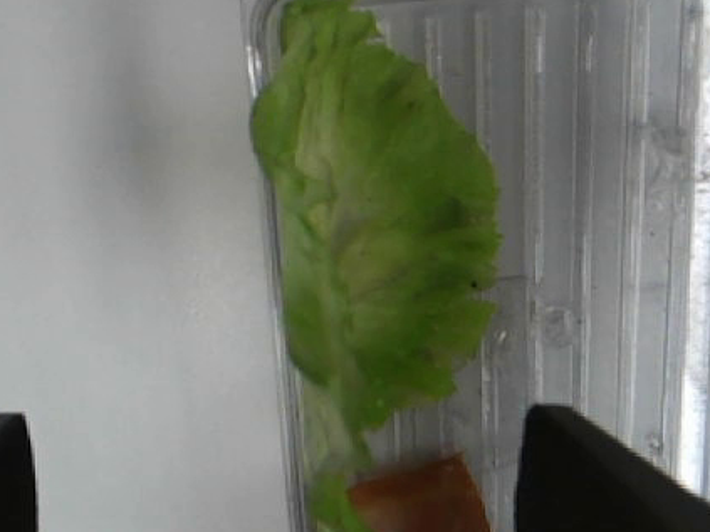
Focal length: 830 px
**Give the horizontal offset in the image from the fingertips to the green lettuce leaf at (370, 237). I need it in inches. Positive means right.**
0.9

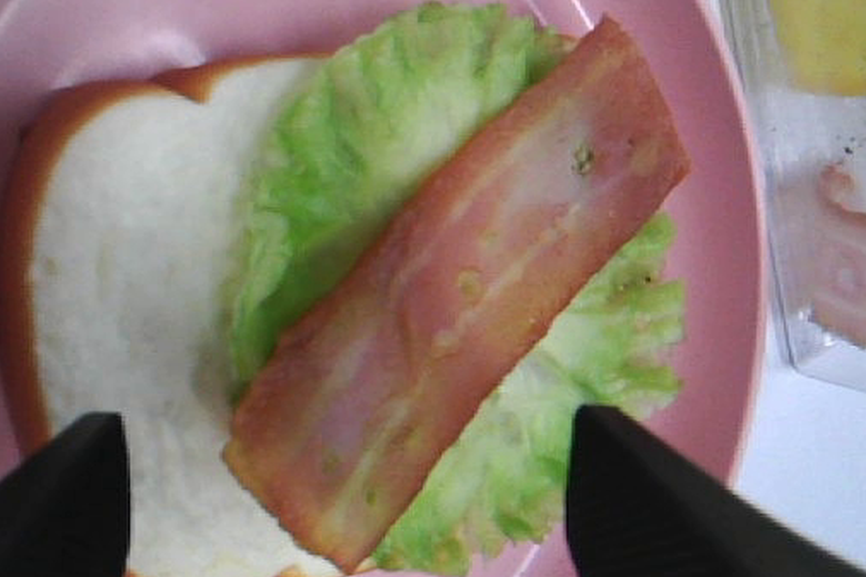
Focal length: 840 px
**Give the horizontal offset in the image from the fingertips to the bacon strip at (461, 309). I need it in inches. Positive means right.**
0.9

